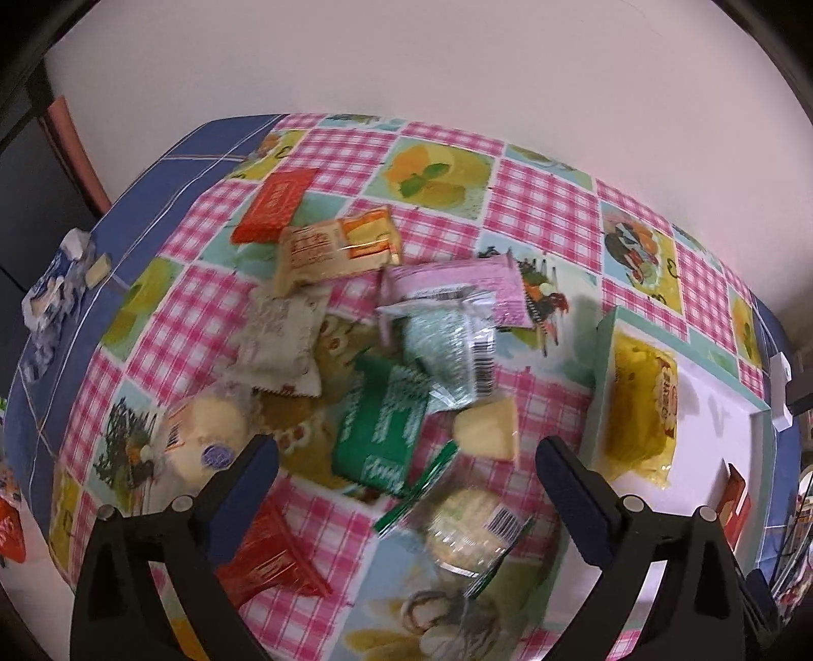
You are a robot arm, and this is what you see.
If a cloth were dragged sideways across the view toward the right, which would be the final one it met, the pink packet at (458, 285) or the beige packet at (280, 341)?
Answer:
The pink packet.
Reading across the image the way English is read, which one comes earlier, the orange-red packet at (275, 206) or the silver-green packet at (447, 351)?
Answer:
The orange-red packet.
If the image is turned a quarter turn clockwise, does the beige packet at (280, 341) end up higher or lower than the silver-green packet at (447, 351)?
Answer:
Higher.
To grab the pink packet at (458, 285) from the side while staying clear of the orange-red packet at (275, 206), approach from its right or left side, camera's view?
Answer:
Right.
